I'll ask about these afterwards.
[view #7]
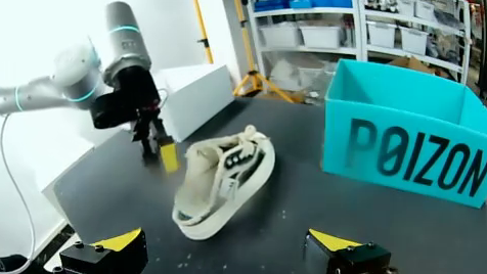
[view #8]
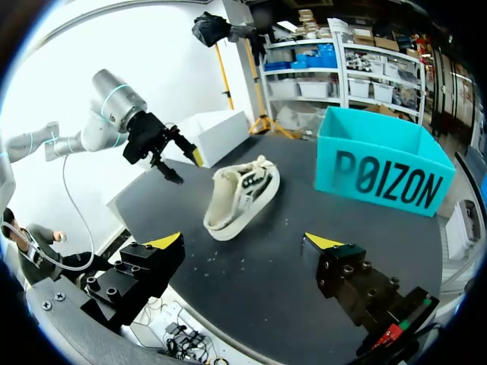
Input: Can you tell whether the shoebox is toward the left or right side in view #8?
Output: Right
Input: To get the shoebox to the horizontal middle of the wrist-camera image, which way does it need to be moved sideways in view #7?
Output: Left
